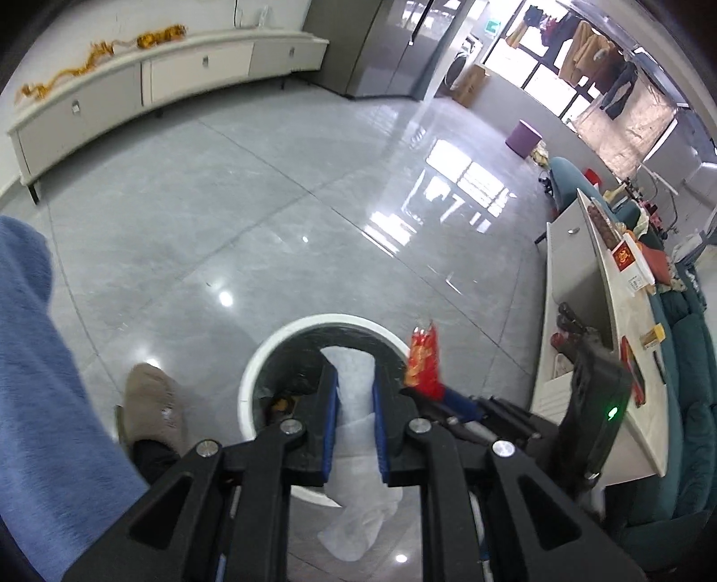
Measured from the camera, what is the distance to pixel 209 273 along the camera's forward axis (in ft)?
2.021

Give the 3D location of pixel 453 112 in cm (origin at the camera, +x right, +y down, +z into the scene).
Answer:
(103.0, -198.1, 224.5)

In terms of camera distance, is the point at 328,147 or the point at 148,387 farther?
the point at 328,147

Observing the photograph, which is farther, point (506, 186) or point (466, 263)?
point (506, 186)

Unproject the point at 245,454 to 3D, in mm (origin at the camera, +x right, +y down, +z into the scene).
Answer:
(-33, 45, 68)

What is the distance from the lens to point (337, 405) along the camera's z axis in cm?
9.9

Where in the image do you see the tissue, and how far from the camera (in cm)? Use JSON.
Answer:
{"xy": [353, 430], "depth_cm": 9.6}

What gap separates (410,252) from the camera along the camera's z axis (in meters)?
0.875

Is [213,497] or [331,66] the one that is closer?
[213,497]

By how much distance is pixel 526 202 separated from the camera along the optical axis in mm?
1580

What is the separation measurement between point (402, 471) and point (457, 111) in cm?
333.5

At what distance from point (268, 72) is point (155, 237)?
1.218m

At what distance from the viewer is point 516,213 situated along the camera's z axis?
1.391 metres

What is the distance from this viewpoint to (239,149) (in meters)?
0.886

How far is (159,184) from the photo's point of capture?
2.272ft

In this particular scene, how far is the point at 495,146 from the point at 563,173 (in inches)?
36.50

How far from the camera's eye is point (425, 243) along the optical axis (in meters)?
0.923

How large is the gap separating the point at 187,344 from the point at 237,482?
1.850ft
